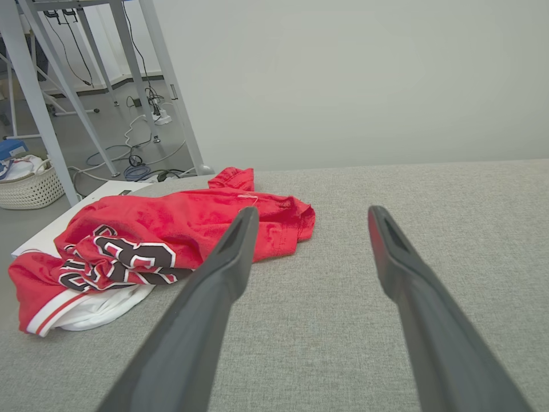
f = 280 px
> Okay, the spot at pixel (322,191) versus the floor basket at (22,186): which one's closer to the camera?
spot at pixel (322,191)
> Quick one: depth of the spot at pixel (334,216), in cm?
34.4
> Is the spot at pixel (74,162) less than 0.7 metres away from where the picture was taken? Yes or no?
no
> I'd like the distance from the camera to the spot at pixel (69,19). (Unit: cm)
213.9
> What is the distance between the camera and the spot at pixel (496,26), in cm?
47.0
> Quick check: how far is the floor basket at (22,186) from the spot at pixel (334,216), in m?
1.330
